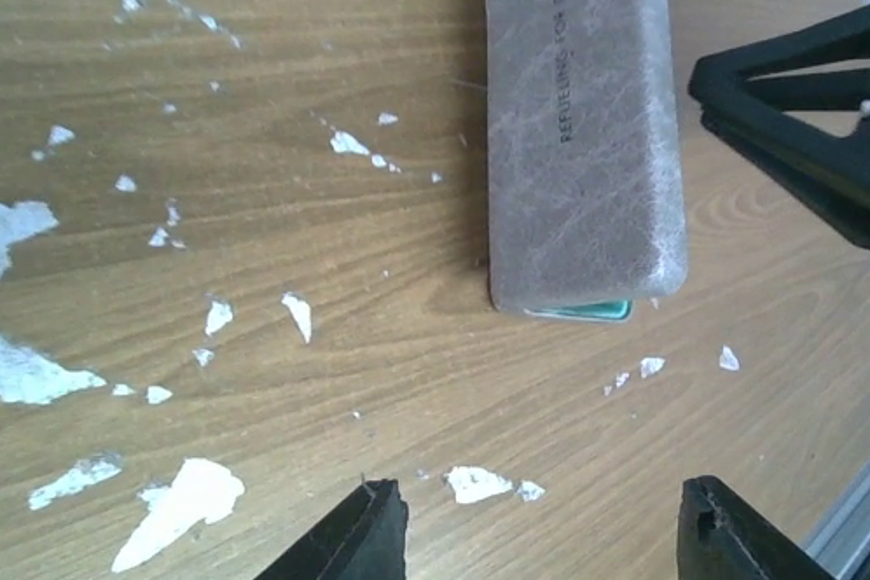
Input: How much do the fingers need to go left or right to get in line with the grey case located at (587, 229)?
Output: 1.4 centimeters right
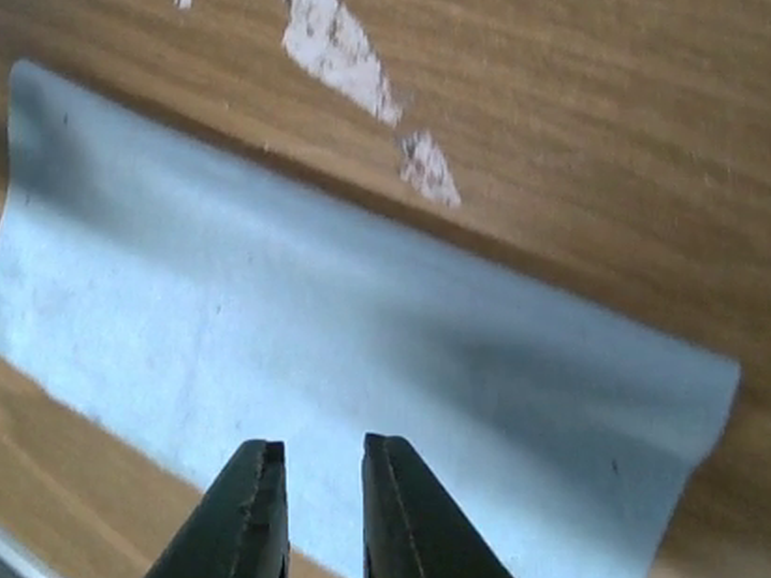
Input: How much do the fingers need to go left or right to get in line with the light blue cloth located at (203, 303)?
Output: 2.3 centimeters left
